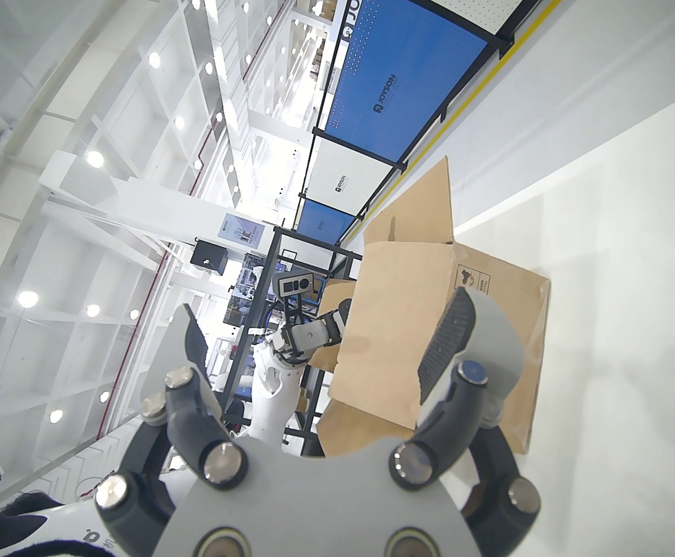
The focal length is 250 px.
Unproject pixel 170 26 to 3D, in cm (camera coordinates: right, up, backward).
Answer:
(-242.8, 380.3, -357.2)

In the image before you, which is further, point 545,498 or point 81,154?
point 81,154

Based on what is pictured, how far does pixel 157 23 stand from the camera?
3390mm

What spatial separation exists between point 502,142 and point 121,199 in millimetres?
4482

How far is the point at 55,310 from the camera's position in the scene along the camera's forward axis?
3.566 m

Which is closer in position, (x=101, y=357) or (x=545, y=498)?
(x=545, y=498)

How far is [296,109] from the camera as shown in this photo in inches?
212.96

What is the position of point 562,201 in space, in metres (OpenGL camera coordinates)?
(0.343, 0.104, -0.348)

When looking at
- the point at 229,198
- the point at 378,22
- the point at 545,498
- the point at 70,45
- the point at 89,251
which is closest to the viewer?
the point at 545,498

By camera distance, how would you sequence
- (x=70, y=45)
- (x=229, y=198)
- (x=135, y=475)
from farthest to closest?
(x=229, y=198) → (x=70, y=45) → (x=135, y=475)

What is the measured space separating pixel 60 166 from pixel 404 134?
4232mm

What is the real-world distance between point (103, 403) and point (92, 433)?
541 mm

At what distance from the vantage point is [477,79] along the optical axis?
1.956 m

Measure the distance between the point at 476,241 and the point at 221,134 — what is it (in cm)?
604.2

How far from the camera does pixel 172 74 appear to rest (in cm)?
398.0

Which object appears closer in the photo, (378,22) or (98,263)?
(378,22)

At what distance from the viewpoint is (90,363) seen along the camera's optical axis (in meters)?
4.248

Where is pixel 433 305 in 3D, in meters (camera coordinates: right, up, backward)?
(0.118, -0.038, -0.282)

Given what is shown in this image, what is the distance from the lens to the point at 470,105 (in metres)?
1.989

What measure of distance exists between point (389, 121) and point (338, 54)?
756 mm

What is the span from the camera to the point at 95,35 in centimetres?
310.2

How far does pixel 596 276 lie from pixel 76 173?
4748 mm

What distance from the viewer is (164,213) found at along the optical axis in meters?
3.571
